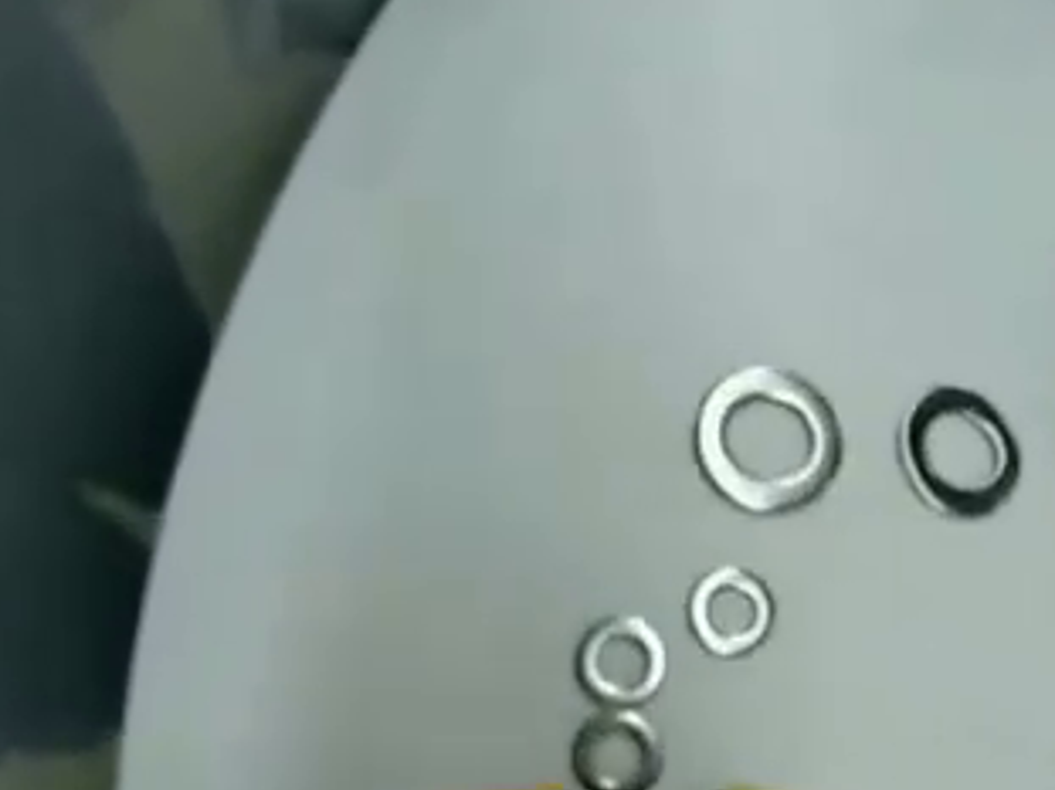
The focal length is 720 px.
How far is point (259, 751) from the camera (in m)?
0.142
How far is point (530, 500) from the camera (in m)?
0.163
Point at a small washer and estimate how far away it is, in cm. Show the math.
Position in the image: (731, 642)
Edge pixels: (731, 567), (731, 656)
Size in the image = 656 - 567 = 89 px
True size ≈ 2.0 cm
Depth = focal length * true size / size in the image = 720 * 2.0 / 89 = 16.2 cm
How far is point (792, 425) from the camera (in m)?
0.170
